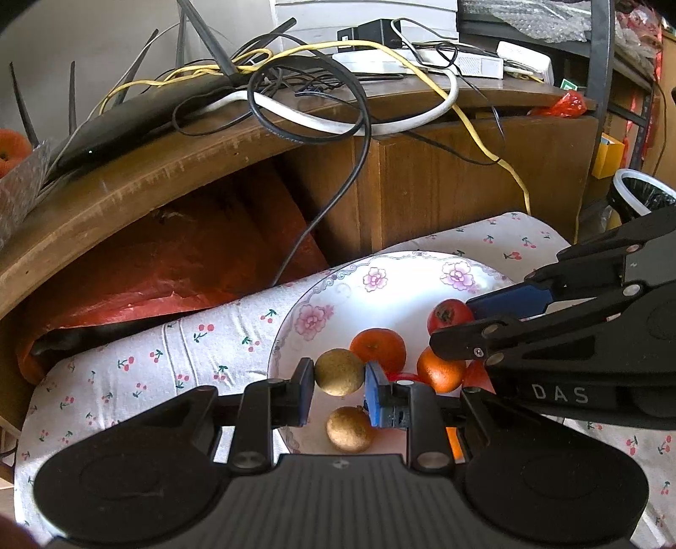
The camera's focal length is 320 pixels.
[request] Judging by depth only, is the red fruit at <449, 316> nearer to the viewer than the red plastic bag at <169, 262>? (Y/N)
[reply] Y.
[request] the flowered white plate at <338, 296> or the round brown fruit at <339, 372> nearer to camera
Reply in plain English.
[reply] Checking the flowered white plate at <338, 296> against the round brown fruit at <339, 372>, the one with less depth is the round brown fruit.
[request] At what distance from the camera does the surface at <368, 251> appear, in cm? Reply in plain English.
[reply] Looking through the camera, the surface at <368, 251> is about 29.7 cm away.
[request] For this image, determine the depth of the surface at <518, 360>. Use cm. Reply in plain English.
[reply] The depth of the surface at <518, 360> is 8.5 cm.
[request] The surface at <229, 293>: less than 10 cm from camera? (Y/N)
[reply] N.
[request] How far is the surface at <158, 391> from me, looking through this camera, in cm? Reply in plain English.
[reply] From the viewpoint of this photo, the surface at <158, 391> is 20.0 cm away.
